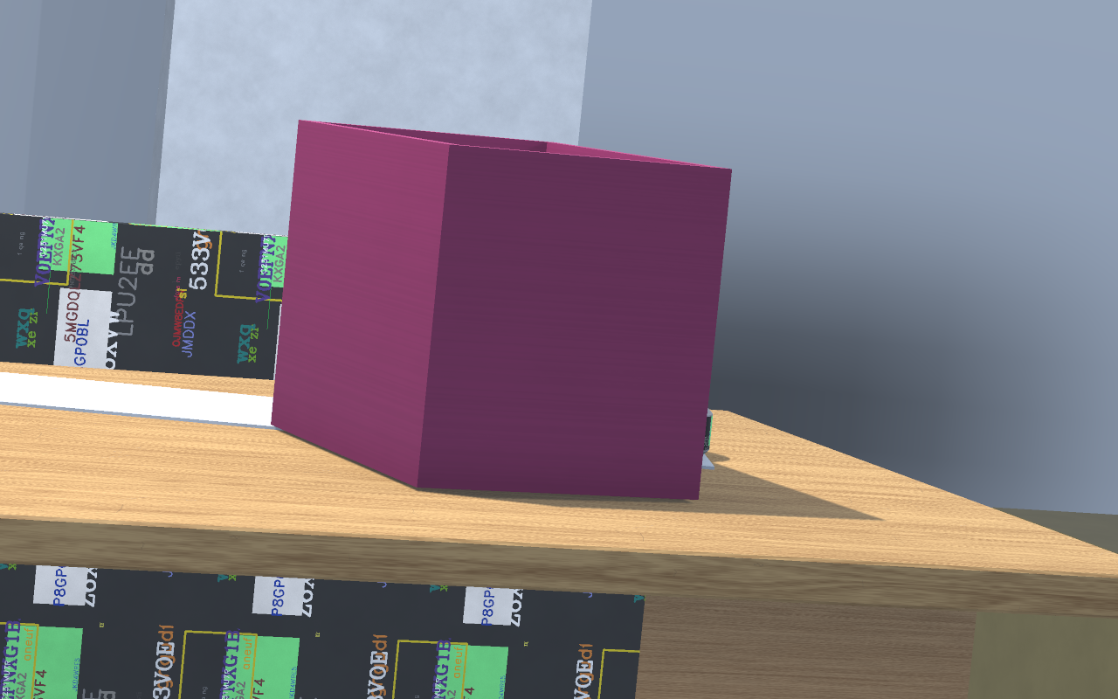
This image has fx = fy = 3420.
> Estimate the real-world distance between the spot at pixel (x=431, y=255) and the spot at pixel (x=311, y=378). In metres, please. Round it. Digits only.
0.2
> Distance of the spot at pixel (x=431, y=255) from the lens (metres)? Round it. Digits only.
2.2
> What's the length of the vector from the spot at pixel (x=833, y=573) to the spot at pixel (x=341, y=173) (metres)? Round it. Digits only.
0.5
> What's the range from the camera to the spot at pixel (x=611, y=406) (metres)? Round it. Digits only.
2.2
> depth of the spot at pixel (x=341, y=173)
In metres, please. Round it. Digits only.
2.3
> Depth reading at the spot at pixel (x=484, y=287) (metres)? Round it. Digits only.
2.2
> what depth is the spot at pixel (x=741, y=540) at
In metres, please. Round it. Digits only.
2.1
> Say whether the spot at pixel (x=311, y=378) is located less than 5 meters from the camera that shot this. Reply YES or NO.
YES.
